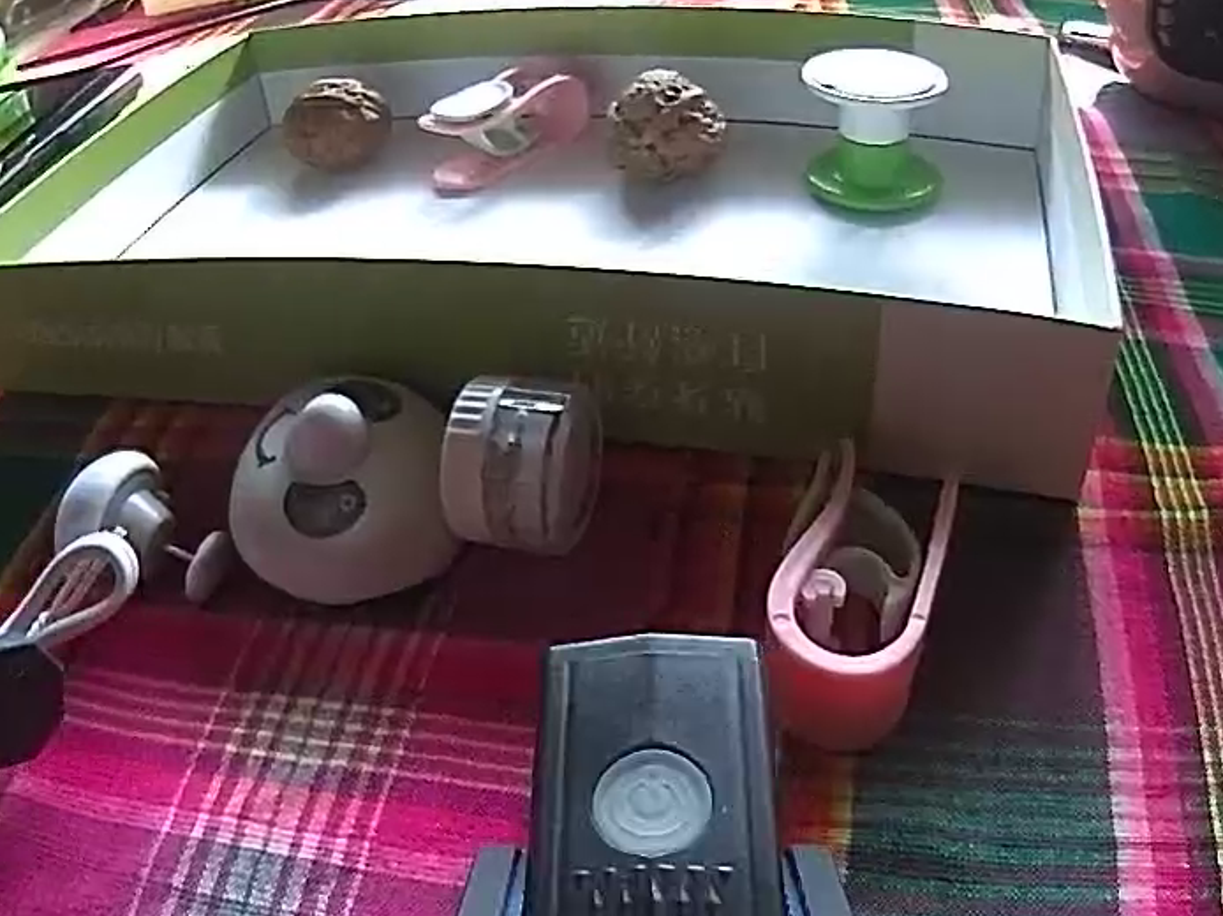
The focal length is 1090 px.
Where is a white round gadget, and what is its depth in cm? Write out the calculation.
Location: (517, 437)
Endpoints: (511, 546), (530, 380)
Size in the image = √((530 - 511)² + (546 - 380)²) = 167 px
Real size ≈ 2.5 cm
Distance = focal length × real size / size in the image = 1090 × 2.5 / 167 = 16.3 cm
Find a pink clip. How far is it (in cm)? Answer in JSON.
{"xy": [839, 700], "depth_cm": 13.7}
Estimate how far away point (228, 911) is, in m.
0.135
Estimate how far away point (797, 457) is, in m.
0.180
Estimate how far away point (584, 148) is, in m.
0.272
